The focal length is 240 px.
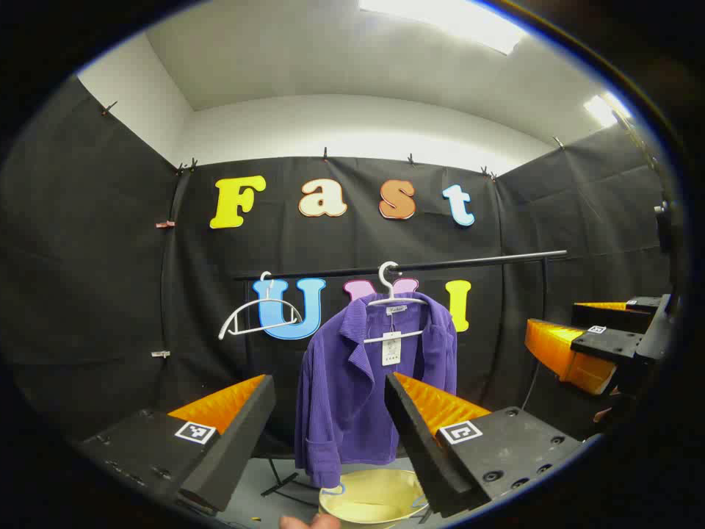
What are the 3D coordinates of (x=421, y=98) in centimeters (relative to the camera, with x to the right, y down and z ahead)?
(68.0, -169.2, 155.6)

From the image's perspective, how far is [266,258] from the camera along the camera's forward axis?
1.053 m

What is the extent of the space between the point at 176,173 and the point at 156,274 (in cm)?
68.7

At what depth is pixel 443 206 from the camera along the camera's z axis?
1.202 m

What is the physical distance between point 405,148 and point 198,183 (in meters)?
1.383

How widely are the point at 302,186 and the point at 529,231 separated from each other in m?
1.290

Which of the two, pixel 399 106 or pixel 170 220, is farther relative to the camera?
pixel 399 106

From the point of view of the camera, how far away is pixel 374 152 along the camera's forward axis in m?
1.310

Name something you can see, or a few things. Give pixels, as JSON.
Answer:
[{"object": "white hanger", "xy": [395, 303]}, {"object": "black rail", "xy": [449, 264]}]

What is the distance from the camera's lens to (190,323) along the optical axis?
0.951 metres

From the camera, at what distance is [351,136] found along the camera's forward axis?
1.435m

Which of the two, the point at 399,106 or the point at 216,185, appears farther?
the point at 399,106

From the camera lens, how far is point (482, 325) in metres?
1.143

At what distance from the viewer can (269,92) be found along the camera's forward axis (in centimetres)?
141.7

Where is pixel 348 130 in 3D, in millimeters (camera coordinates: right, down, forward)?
(-5, -1097, 1444)

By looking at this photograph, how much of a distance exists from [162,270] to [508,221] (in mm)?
1982

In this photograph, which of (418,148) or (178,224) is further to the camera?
(418,148)

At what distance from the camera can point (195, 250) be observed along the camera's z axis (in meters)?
0.996
